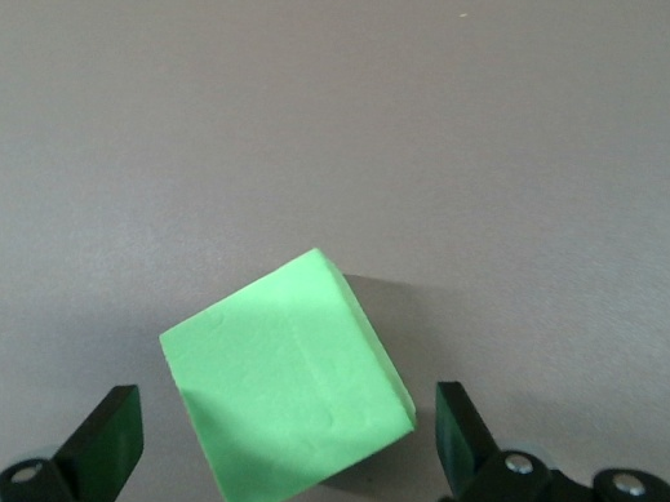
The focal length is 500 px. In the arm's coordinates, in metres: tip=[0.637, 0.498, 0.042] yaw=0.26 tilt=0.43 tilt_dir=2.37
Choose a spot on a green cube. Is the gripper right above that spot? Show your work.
Green cube: pixel (284, 403)
Where the gripper would land: (290, 390)
Gap right in the image ≈ 0.004 m
Gap up in the image ≈ -0.002 m
Image right, in the arm's axes = (cos(yaw), sin(yaw)) = (cos(0.26), sin(0.26)) = (0.966, 0.257)
Image up, in the arm's axes = (-sin(yaw), cos(yaw)) = (-0.257, 0.966)
Move = gap right * image right + gap up * image up = 0.004 * (0.966, 0.257) + (-0.002) * (-0.257, 0.966) = (0.004, -0.001) m
Target = tip + move = (0.637, 0.498) + (0.004, -0.001) = (0.641, 0.497) m
Length of the move = sqrt(0.004^2 + (-0.001)^2) = 0.004 m
Lined up (within 0.02 m)? 0.004 < 0.02, so yes
